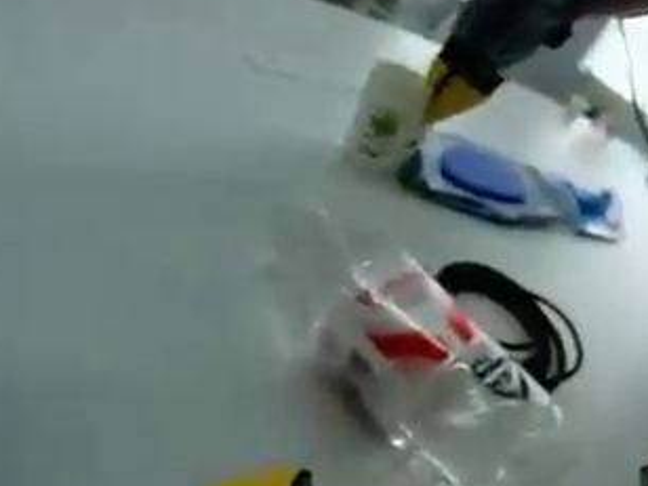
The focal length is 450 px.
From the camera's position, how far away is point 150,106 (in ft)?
1.06

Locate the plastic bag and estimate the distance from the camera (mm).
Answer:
[413, 352], 157 mm

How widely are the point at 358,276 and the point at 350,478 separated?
82 mm

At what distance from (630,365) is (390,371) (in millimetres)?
259

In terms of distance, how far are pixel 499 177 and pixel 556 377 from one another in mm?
262

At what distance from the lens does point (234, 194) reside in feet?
0.92

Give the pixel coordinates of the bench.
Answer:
(45,186)

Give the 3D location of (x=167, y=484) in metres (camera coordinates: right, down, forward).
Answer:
(-0.062, 0.080, 0.136)

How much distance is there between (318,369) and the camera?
0.653 ft

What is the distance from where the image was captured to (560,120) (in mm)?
1063

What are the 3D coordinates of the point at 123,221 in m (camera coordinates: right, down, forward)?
(-0.111, -0.013, 0.226)

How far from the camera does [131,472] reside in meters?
0.14

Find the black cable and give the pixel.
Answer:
[518, 316]

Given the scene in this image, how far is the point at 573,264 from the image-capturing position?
39.0 centimetres

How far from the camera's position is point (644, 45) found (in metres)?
2.02

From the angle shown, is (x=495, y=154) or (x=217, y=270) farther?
(x=495, y=154)

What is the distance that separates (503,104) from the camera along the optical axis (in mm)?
863

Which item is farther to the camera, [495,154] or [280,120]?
[495,154]

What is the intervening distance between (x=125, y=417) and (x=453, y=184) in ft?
1.11

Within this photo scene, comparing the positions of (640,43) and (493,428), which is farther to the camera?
(640,43)
